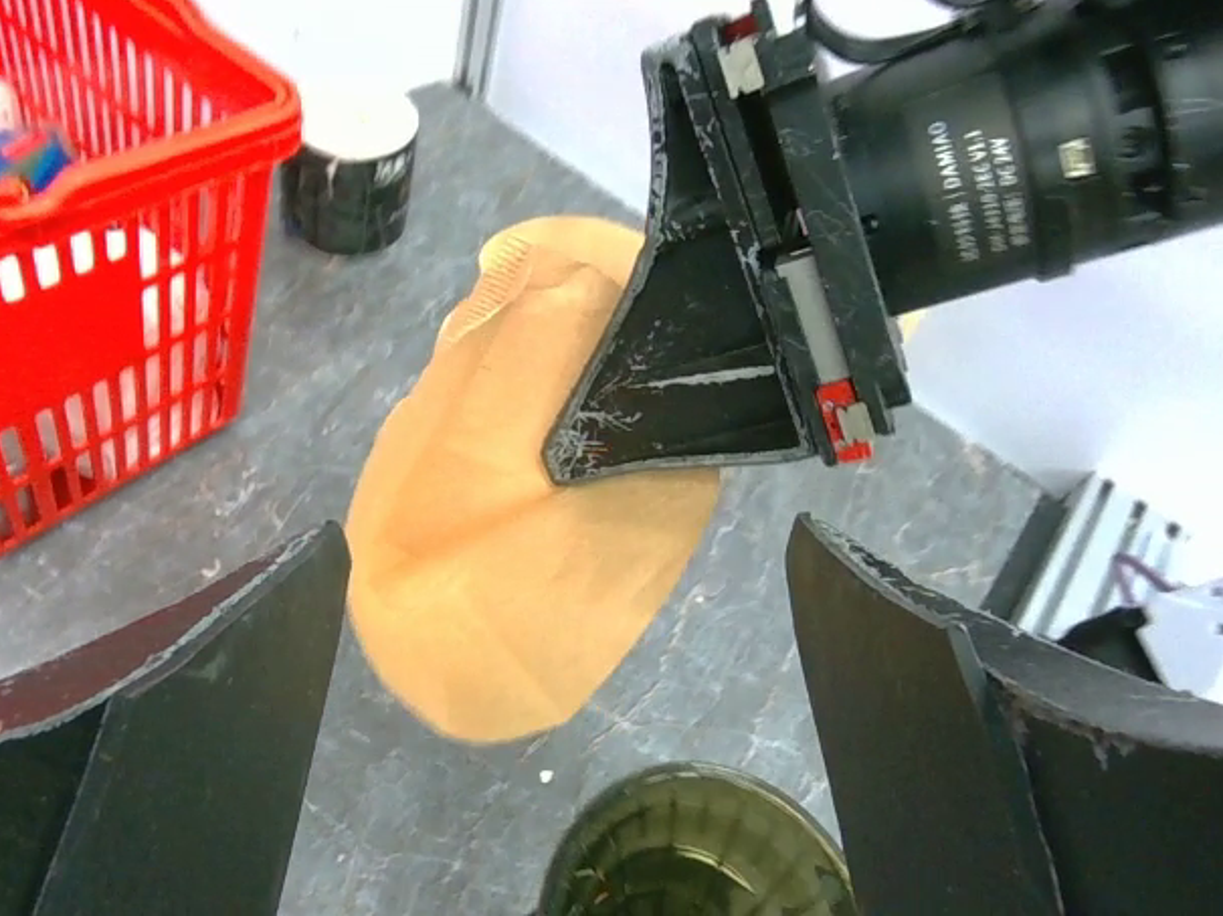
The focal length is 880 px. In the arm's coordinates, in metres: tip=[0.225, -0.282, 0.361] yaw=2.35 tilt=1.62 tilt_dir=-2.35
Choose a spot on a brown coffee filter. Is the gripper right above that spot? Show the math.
Brown coffee filter: at (518, 571)
Spot straight below the gripper: below the picture
Gap right in the picture ≈ 0.004 m
Gap up in the picture ≈ 0.055 m
Picture right, in the arm's axes = (cos(yaw), sin(yaw)) = (cos(2.35), sin(2.35)) = (-0.703, 0.711)
Picture up, in the arm's axes = (-sin(yaw), cos(yaw)) = (-0.711, -0.703)
Move = gap right * picture right + gap up * picture up = 0.004 * (-0.703, 0.711) + 0.055 * (-0.711, -0.703) = (-0.042, -0.036) m
Target = tip + move = (0.225, -0.282) + (-0.042, -0.036) = (0.183, -0.318) m
Length of the move = sqrt((-0.042)^2 + (-0.036)^2) = 0.055 m
Lined up (within 0.02 m)? 0.055 >= 0.02, so no
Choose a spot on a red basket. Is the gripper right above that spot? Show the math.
Red basket: at (43, 371)
Spot straight below the gripper: below the picture
Gap right in the picture ≈ -0.208 m
Gap up in the picture ≈ 0.207 m
Picture right, in the arm's axes = (cos(yaw), sin(yaw)) = (cos(2.35), sin(2.35)) = (-0.703, 0.711)
Picture up, in the arm's axes = (-sin(yaw), cos(yaw)) = (-0.711, -0.703)
Move = gap right * picture right + gap up * picture up = -0.208 * (-0.703, 0.711) + 0.207 * (-0.711, -0.703) = (-0.001, -0.293) m
Target = tip + move = (0.225, -0.282) + (-0.001, -0.293) = (0.224, -0.575) m
Length of the move = sqrt((-0.001)^2 + (-0.293)^2) = 0.293 m
Lined up (within 0.02 m)? 0.293 >= 0.02, so no
